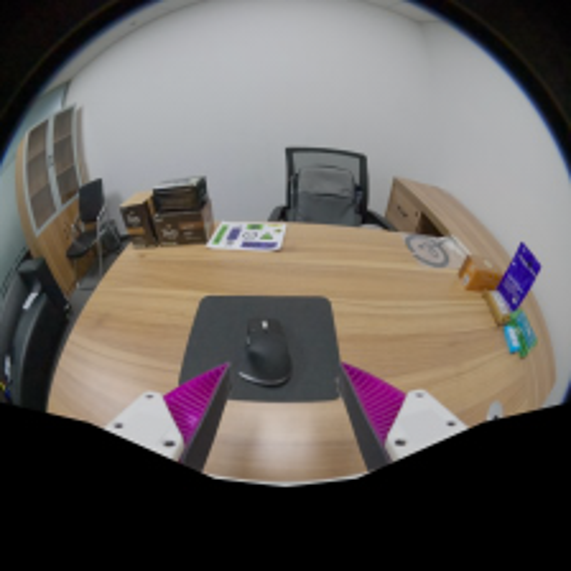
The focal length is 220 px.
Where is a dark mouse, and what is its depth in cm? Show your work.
Position in the image: (266, 360)
Edge pixels: (245, 351), (286, 351)
Apparent span = 286 - 245 = 41 px
Physical span ≈ 5.9 cm
Distance from the camera = focal length * physical span / apparent span = 220 * 5.9 / 41 = 31.7 cm
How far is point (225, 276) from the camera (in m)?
0.481
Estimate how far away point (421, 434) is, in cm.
6.1
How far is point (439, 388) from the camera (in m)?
0.288
